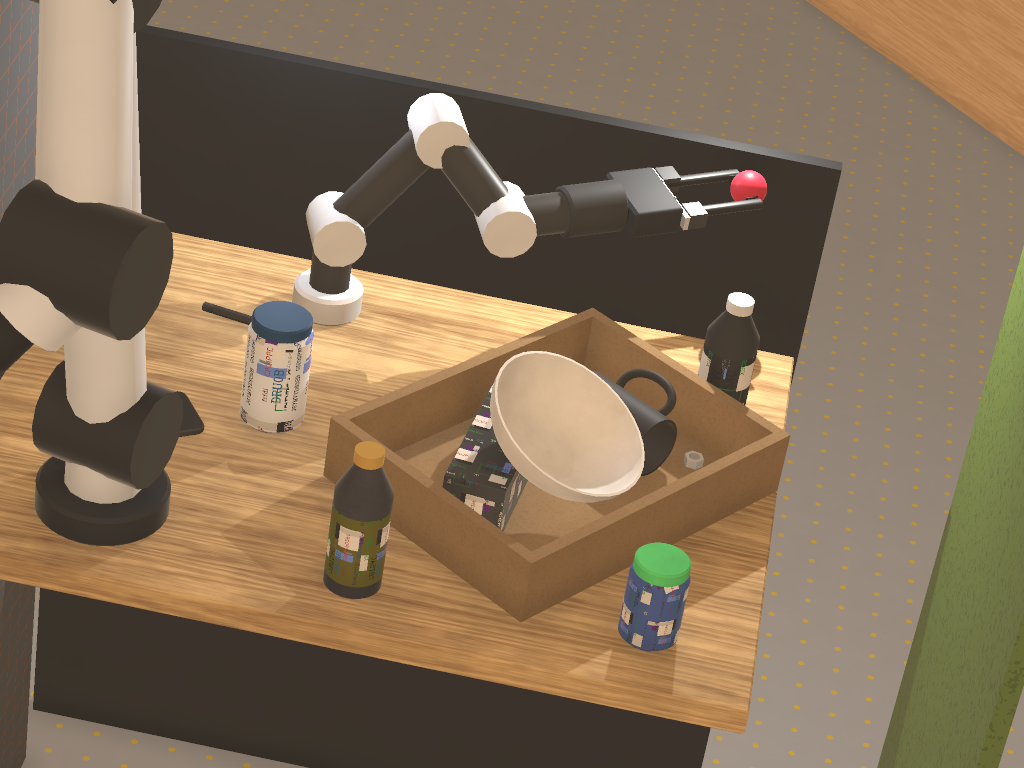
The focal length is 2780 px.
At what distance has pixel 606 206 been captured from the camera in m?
3.125

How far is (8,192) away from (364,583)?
26.02 inches

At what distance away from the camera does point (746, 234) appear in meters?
3.322

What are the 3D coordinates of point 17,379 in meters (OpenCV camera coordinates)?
(-0.537, -0.005, 3.012)

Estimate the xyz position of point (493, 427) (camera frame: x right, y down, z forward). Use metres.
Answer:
(-0.019, 0.045, 2.846)

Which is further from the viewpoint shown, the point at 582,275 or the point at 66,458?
the point at 582,275

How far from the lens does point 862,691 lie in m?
4.189

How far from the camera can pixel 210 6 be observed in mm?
5789

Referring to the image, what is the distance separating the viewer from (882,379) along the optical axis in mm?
4937

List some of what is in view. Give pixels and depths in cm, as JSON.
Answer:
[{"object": "bowl", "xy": [565, 428], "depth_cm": 295.1}, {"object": "bottle", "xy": [731, 348], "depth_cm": 306.9}]

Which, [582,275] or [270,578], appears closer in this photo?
[270,578]

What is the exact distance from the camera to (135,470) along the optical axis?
2.743 m

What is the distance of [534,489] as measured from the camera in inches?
116.97

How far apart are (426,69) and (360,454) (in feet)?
10.072

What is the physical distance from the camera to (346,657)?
3759 mm

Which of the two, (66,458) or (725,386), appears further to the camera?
(725,386)

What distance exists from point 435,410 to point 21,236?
83.1 cm

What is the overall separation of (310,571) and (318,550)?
0.037 metres
